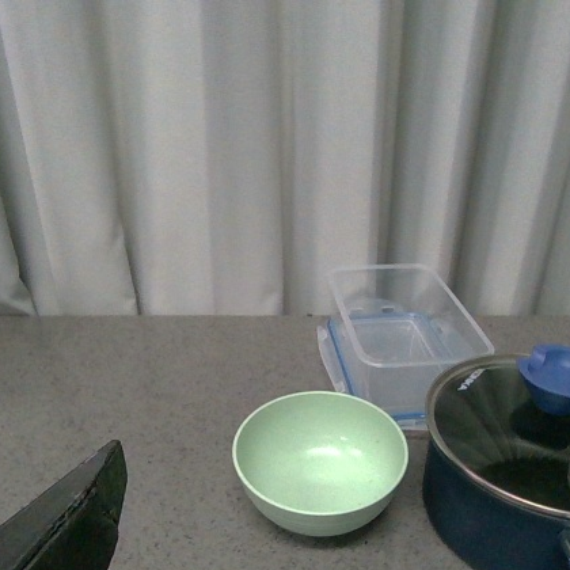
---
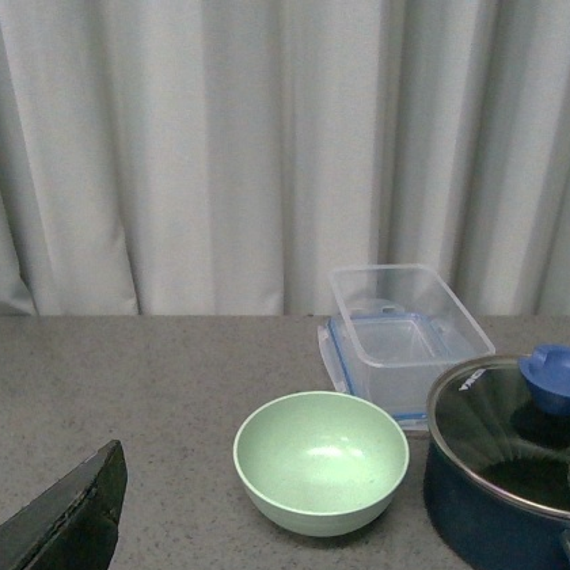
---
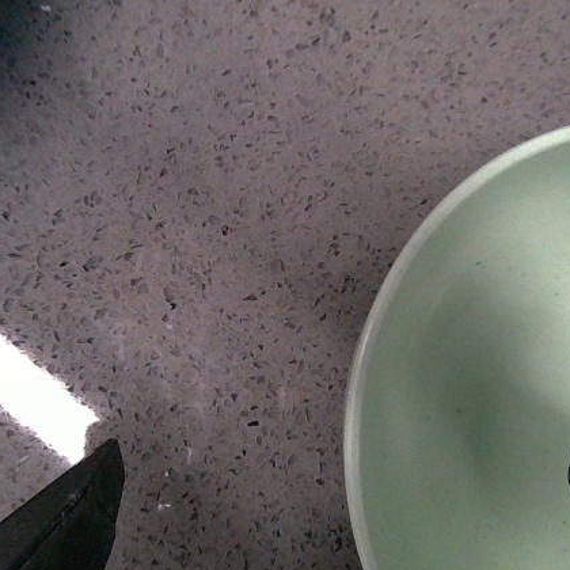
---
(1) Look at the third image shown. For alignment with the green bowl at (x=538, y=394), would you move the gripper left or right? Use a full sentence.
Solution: The green bowl at (x=538, y=394) lies to the gripper's right.
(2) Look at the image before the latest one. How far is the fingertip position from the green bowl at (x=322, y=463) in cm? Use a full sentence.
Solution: From the end effector fingertips to the green bowl at (x=322, y=463) it is 38 cm.
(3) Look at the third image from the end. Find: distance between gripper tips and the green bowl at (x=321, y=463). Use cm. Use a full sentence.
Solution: The gap between the jaw tips and the green bowl at (x=321, y=463) is about 38 cm.
